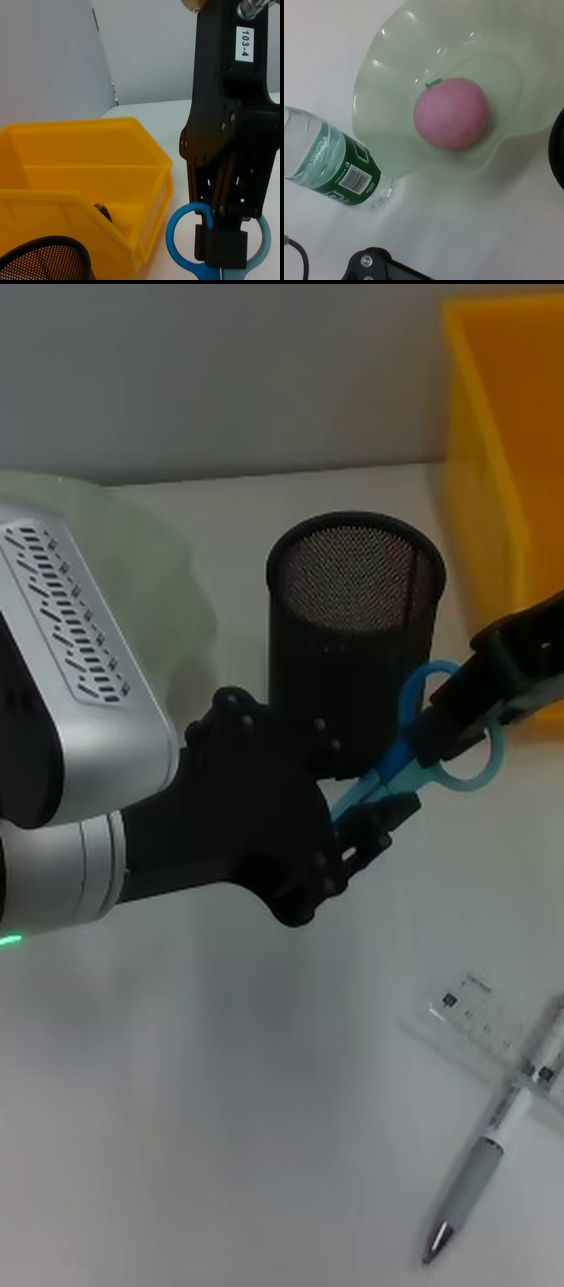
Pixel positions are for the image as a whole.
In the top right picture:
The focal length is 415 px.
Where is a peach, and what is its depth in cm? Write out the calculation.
Location: (450, 111)
Edge pixels: (414, 114), (489, 114)
Size in pixels = 489 - 414 = 75 px
Real size ≈ 6.5 cm
Depth = focal length * real size / size in pixels = 415 * 6.5 / 75 = 36.0 cm
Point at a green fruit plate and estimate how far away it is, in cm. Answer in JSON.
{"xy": [508, 41], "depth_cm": 39.9}
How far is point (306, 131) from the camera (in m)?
0.329
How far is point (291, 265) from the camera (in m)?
0.452
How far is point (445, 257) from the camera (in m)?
0.358
